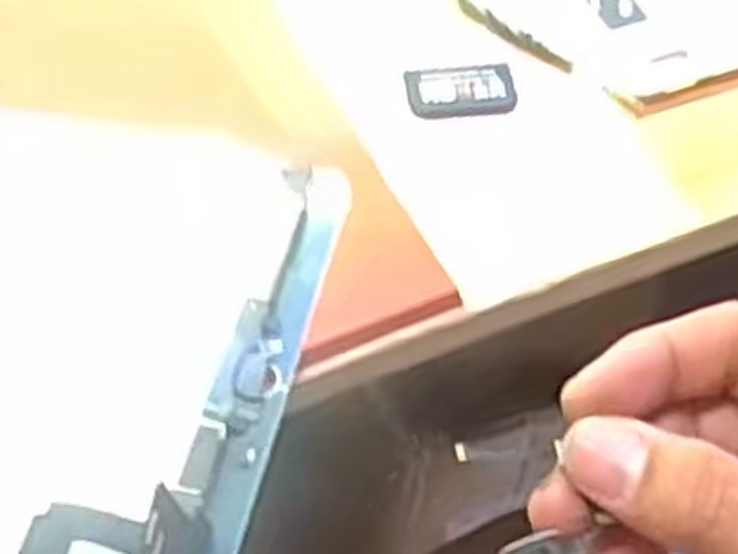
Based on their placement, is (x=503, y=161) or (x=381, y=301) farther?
(x=503, y=161)

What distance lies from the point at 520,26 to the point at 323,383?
0.543 ft

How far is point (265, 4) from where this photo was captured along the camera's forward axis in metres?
0.442

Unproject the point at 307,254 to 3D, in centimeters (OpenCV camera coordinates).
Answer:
(-1.9, -0.7, 36.7)

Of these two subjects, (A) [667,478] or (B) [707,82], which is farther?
(B) [707,82]

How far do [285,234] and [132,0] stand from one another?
135 mm

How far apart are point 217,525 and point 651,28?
252 mm

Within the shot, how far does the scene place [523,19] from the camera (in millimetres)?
436

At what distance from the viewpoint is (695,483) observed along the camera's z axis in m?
0.231

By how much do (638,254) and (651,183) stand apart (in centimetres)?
3.0

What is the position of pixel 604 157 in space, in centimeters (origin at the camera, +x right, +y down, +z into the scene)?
(8.2, -4.2, 40.8)

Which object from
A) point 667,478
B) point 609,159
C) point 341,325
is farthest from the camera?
point 609,159

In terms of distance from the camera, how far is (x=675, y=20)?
1.453 ft

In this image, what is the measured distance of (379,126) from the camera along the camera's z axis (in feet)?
1.358

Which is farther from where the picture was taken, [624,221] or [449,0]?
[449,0]

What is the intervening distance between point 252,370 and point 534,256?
0.102m

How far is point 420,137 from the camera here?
1.352 feet

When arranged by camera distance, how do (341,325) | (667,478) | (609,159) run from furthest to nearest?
(609,159), (341,325), (667,478)

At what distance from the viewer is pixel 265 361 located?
0.344 m

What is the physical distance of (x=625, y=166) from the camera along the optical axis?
15.94 inches

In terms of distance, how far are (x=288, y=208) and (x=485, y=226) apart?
0.066m

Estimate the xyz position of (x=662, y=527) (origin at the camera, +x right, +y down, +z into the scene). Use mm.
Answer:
(59, 51, 235)

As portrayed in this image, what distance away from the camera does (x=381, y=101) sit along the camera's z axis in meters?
0.420
